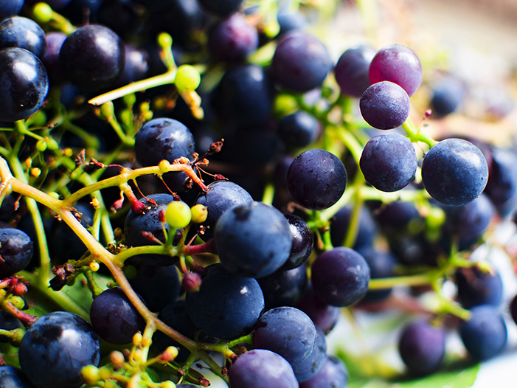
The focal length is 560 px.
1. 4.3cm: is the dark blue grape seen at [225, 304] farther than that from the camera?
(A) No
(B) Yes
B
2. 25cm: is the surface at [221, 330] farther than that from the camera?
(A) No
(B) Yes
A
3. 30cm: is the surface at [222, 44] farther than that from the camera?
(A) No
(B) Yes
A
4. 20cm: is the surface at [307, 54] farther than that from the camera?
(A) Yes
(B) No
B
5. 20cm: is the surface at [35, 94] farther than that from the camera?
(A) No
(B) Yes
A
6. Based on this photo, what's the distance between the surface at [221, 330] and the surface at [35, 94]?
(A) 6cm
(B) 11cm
A
